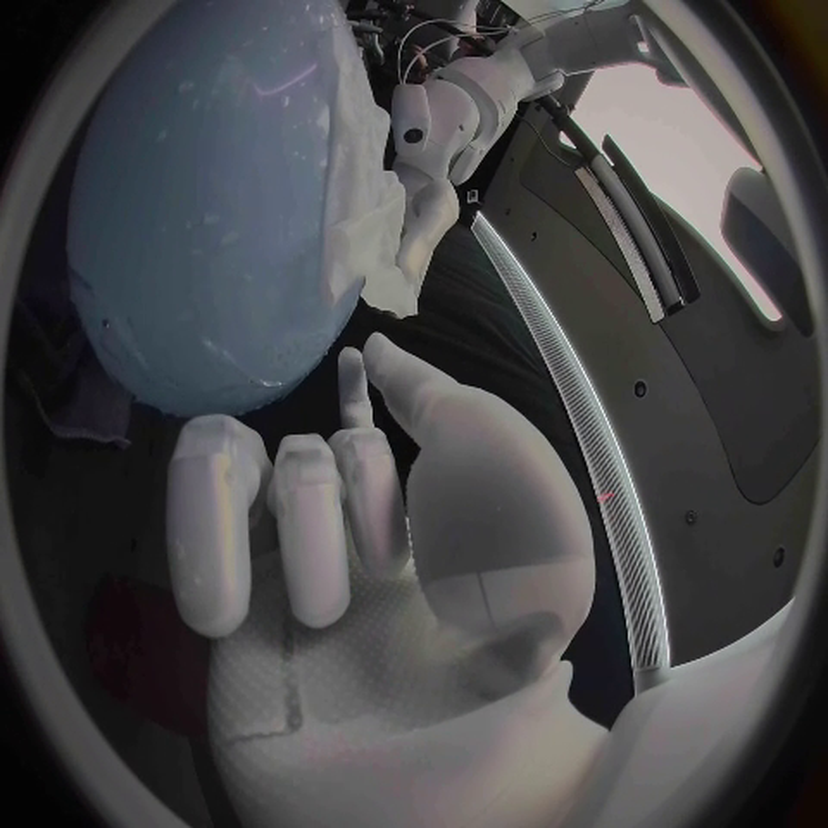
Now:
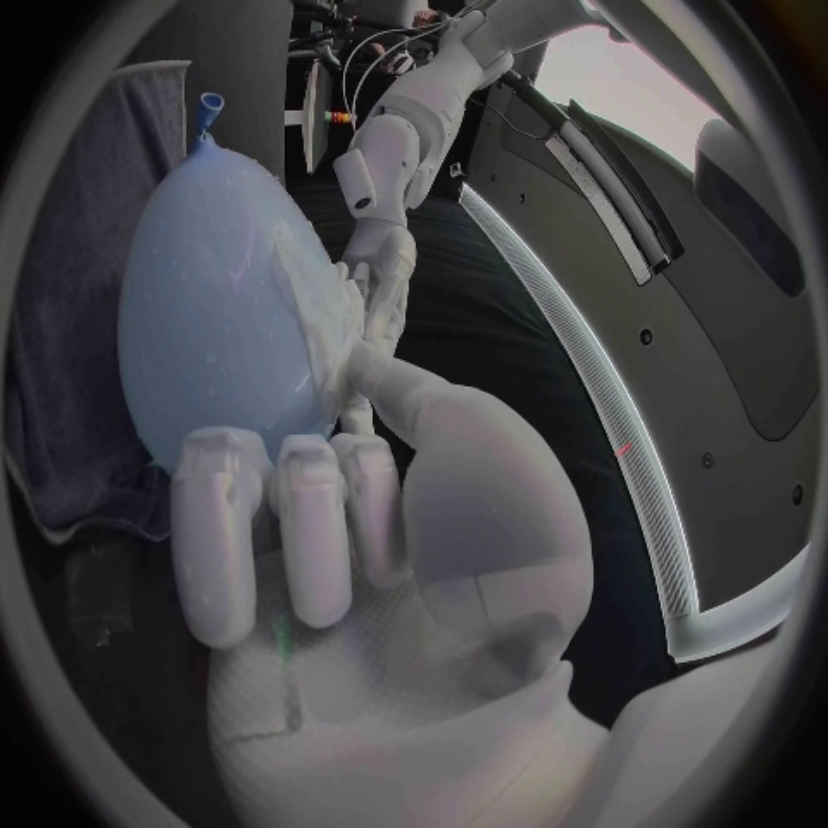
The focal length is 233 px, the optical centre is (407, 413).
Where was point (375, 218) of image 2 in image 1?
[416, 168]
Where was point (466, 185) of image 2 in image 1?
[480, 214]
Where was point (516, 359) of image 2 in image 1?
[510, 388]
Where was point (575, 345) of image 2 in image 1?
[568, 387]
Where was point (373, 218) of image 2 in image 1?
[415, 167]
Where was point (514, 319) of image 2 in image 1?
[512, 350]
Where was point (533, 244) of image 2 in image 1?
[538, 281]
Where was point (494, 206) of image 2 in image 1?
[504, 238]
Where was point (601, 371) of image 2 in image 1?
[591, 416]
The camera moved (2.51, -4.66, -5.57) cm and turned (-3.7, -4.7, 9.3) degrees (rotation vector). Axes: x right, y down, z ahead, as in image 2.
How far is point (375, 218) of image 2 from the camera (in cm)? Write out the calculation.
Match in image 1: (416, 168)
Lens distortion: too large to triangulate
Estimated depth ≈ 24.6 cm
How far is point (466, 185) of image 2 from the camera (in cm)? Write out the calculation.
Match in image 1: (480, 214)
Lens distortion: too large to triangulate
Estimated depth ≈ 207.3 cm
